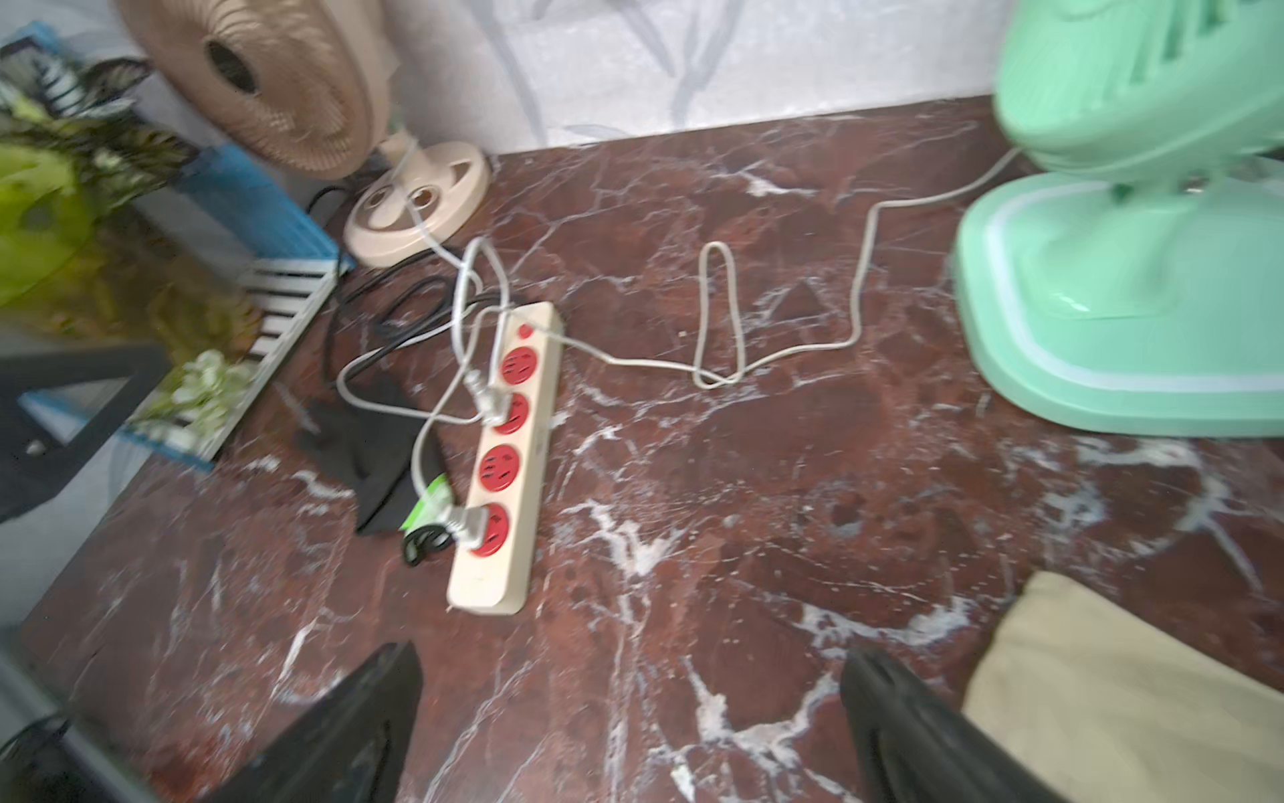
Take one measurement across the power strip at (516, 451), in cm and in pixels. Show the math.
Physical size ≈ 24.9 cm
Edges: (482, 614), (548, 302)
Size in the image = √((548 - 482)² + (614 - 302)²) = 319 px
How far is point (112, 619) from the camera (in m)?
0.444
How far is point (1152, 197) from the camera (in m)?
0.229
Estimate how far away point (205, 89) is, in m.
0.457
